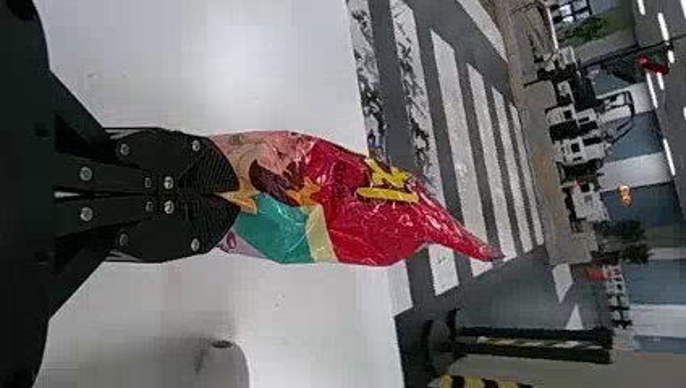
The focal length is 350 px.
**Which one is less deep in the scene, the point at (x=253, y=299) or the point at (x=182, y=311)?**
The point at (x=182, y=311)

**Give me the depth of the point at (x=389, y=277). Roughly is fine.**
1.9 meters

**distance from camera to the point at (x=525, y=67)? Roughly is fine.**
6.3 meters

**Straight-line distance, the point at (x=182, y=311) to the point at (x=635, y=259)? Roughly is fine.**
14.5 meters

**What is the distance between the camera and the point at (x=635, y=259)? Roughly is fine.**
11.2 meters

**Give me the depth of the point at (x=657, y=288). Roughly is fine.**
10.9 meters

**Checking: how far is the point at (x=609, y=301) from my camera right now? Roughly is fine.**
11.1 meters

